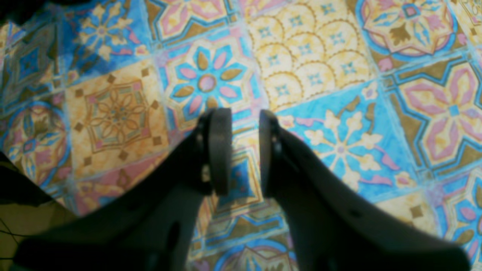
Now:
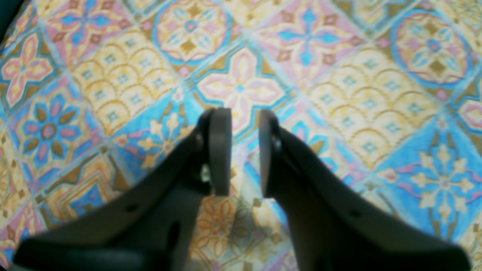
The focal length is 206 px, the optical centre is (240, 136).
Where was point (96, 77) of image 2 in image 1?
[274, 38]
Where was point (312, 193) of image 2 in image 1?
on the gripper
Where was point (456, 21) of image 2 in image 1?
out of view
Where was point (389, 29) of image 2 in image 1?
out of view
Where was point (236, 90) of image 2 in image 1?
[450, 111]
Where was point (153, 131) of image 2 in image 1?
[327, 125]
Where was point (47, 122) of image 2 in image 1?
[206, 72]
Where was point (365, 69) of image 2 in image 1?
out of view
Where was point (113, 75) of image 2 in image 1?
[294, 41]
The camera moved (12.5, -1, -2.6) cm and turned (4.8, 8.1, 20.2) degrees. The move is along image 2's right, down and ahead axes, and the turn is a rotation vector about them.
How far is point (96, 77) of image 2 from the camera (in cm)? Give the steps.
In image 1: (274, 38)
Lens distortion: small
Without the rotation = (274, 38) rotated by (-4.8, -8.1, -20.2) degrees = (213, 58)
Parallax in x = 213 − 96 = 117 px
Pixels from centre = 213 − 240 = -27 px
Depth = (focal length × move right − pixels from centre × move ahead) / parallax = (206 × 12.5 − (-27) × (-2.6)) / 117 = (2575 − 70.2) / 117 = 2504.8 / 117 = 21.4 cm
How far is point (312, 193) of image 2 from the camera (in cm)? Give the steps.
In image 1: it moves with the camera, so can't triangulate
Depth by eye ≈ 6.6 cm
